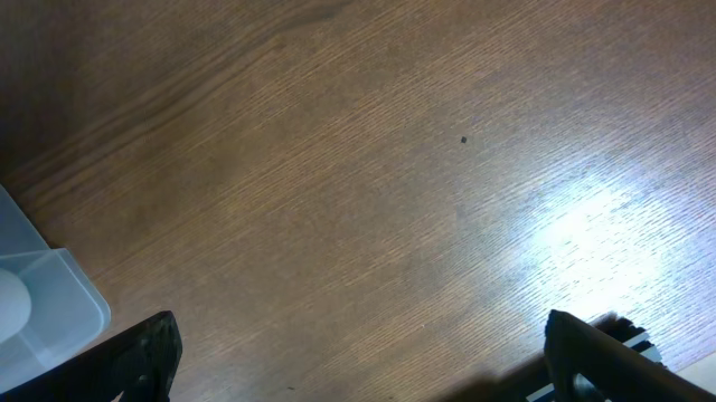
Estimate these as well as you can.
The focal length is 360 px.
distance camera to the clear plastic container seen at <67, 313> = 291 millimeters
